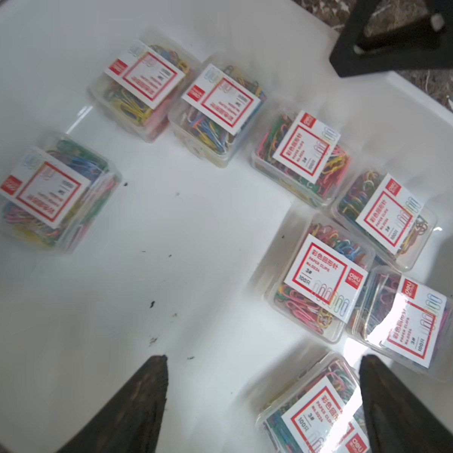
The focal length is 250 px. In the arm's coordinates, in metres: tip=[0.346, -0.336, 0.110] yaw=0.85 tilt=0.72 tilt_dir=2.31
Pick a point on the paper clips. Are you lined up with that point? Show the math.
Paper clips: pixel (322, 275)
Going straight down, the gripper lands at: (251, 334)
Gap right in the image ≈ 0.046 m
Gap up in the image ≈ 0.037 m
Image right, in the arm's axes = (cos(yaw), sin(yaw)) = (cos(0.85), sin(0.85)) = (0.660, 0.751)
Image up, in the arm's axes = (-sin(yaw), cos(yaw)) = (-0.751, 0.660)
Move = gap right * image right + gap up * image up = 0.046 * (0.660, 0.751) + 0.037 * (-0.751, 0.660) = (0.003, 0.059) m
New position = tip + move = (0.346, -0.336) + (0.003, 0.059) = (0.349, -0.277) m
Length of the move = sqrt(0.003^2 + 0.059^2) = 0.059 m
Lined up (within 0.02 m)? 0.059 >= 0.02, so no
